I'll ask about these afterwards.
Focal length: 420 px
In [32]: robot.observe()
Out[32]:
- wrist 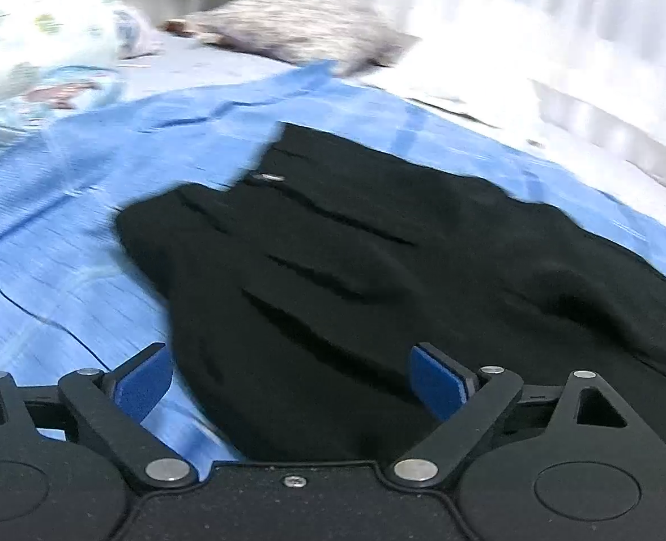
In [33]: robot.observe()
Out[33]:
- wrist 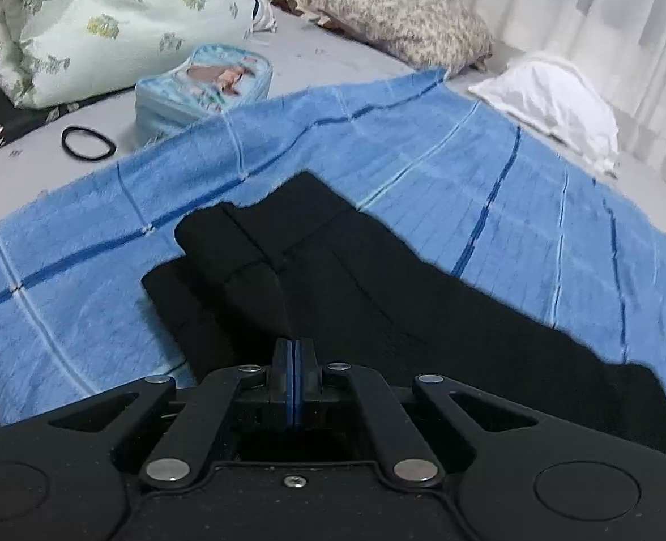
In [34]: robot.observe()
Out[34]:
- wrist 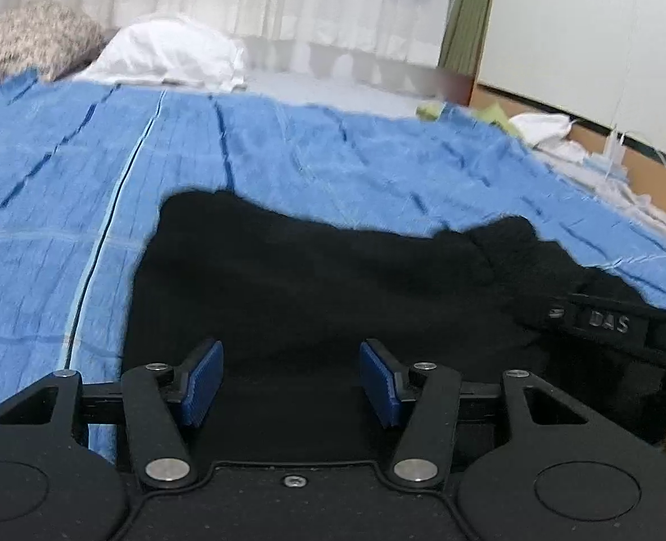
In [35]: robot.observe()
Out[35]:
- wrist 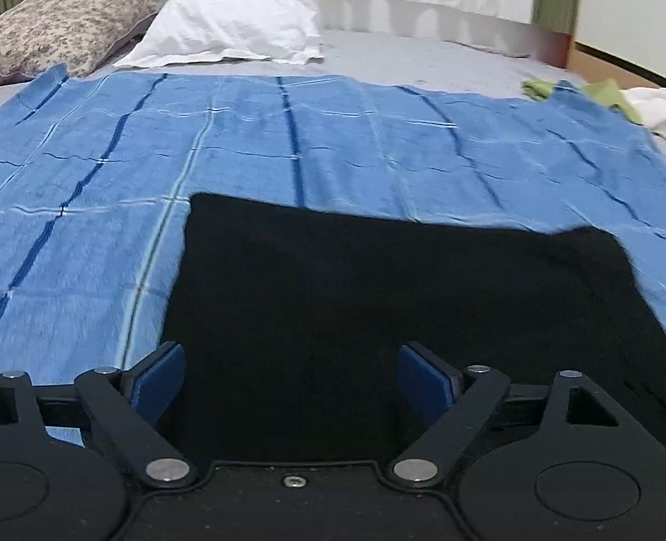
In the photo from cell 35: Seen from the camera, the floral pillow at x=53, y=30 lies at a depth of 27.9in.
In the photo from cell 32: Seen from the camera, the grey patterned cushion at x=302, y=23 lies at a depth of 38.6in.
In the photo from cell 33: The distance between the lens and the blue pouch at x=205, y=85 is 15.1in.
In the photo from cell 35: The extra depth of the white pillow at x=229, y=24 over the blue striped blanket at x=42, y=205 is 19.7in.
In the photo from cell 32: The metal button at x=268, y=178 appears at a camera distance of 14.2in.
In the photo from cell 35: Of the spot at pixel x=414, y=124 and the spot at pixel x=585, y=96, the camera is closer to the spot at pixel x=414, y=124.
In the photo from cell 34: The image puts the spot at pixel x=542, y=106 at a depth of 51.4in.
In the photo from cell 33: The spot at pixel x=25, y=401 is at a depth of 6.6in.
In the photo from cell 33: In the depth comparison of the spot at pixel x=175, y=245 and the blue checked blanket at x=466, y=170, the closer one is the spot at pixel x=175, y=245.
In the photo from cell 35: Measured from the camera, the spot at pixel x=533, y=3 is 51.1in away.
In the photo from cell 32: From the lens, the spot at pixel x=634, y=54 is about 46.7in away.
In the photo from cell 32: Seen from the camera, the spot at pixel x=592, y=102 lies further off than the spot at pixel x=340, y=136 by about 31.5in.
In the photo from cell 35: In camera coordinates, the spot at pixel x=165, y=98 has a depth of 20.6in.
